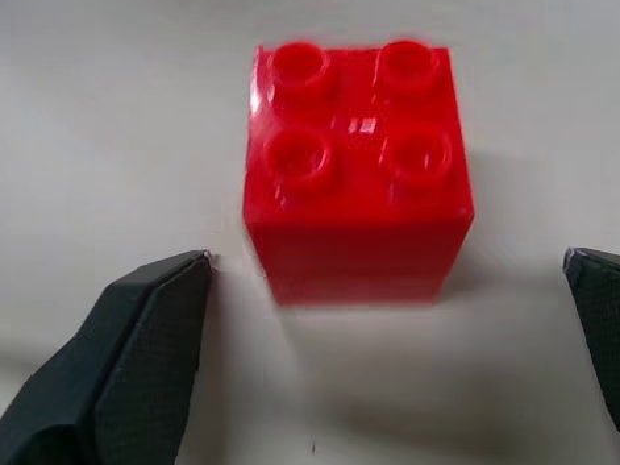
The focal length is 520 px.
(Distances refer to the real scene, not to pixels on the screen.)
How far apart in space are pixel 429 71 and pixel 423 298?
42 millimetres

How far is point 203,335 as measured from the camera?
101 mm

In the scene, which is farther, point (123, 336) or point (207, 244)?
point (207, 244)

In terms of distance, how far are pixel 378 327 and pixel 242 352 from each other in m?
0.026

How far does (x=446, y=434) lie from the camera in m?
0.090

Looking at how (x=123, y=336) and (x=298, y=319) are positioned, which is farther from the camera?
(x=298, y=319)

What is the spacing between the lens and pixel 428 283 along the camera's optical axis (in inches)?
3.61

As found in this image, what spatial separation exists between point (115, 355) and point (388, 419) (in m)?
0.050

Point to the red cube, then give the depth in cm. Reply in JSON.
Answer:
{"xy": [357, 171], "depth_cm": 7.7}

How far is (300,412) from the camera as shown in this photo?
0.093 meters

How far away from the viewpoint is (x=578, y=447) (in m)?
0.087

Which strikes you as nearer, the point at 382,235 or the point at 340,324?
the point at 382,235

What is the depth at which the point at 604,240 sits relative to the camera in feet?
0.337

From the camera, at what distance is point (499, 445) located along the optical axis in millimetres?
89

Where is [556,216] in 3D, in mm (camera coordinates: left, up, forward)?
(-51, 3, 105)

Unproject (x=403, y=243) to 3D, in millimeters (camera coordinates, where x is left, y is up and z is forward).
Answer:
(-14, -2, 79)

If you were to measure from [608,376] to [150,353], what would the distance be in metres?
0.070

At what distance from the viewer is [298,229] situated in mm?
75
